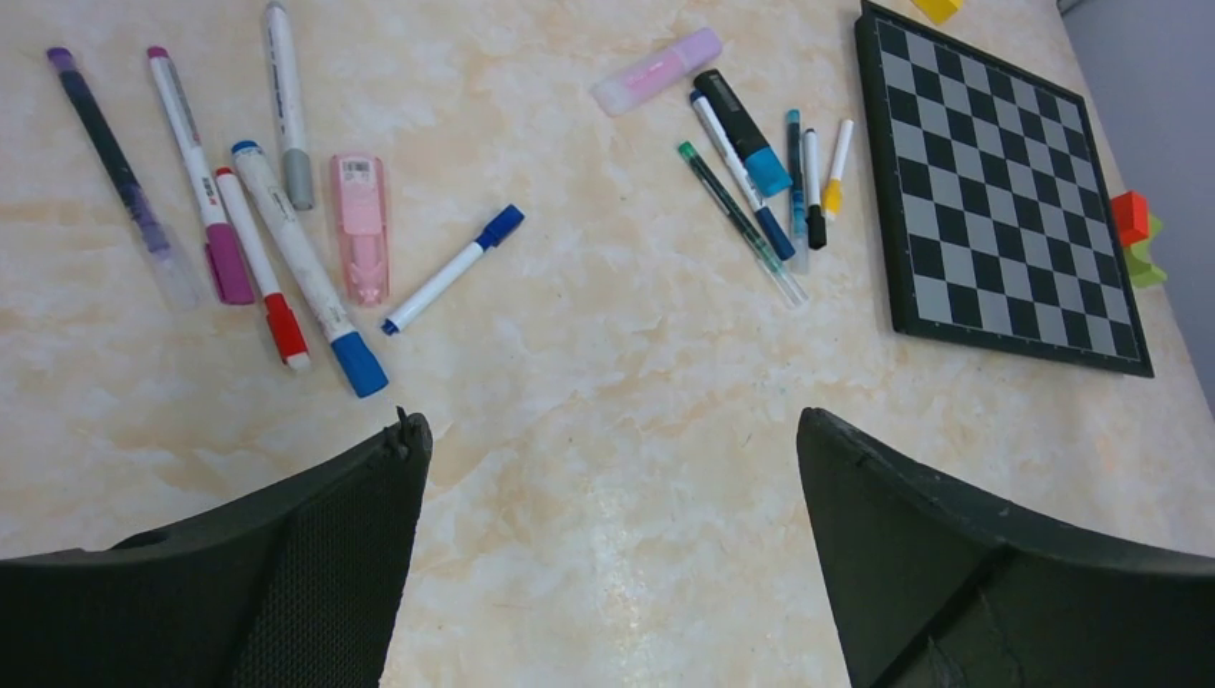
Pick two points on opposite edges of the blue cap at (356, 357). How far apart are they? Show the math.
Physical span ≈ 3.2 cm
Edge pixels: (344, 336), (375, 392)
Span in the image = √((375 − 344)² + (392 − 336)²) = 64 px
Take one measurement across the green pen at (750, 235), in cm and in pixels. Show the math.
Physical span ≈ 14.3 cm
Edge pixels: (684, 143), (800, 304)
Span in the image = √((800 − 684)² + (304 − 143)²) = 198 px
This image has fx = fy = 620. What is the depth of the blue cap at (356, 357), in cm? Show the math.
Distance from the camera = focal length × physical span ÷ span in the image = 620 × 3.2 ÷ 64 = 31.0 cm
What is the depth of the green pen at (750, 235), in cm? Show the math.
Distance from the camera = focal length × physical span ÷ span in the image = 620 × 14.3 ÷ 198 = 44.8 cm
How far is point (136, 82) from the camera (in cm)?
31.0
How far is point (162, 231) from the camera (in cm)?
29.7
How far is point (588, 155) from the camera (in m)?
0.410
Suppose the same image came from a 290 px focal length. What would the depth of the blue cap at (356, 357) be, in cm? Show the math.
Distance from the camera = focal length × physical span ÷ span in the image = 290 × 3.2 ÷ 64 = 14.5 cm
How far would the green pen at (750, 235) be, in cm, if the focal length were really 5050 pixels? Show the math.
Distance from the camera = focal length × physical span ÷ span in the image = 5050 × 14.3 ÷ 198 = 364.7 cm
